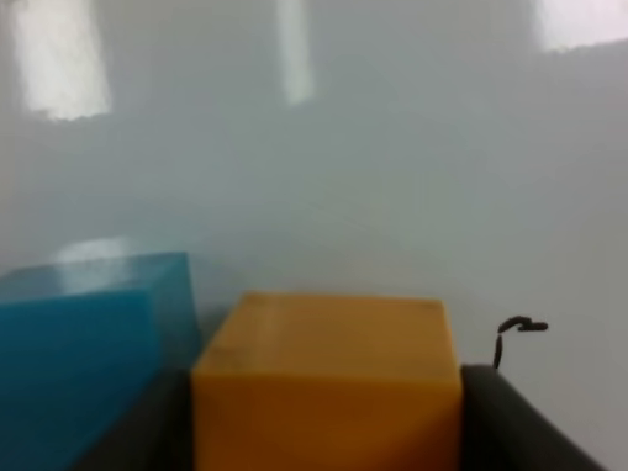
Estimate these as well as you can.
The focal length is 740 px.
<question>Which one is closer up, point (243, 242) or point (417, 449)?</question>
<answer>point (417, 449)</answer>
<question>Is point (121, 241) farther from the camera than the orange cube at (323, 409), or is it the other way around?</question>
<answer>point (121, 241)</answer>
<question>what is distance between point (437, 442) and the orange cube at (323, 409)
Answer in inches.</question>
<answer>0.7</answer>
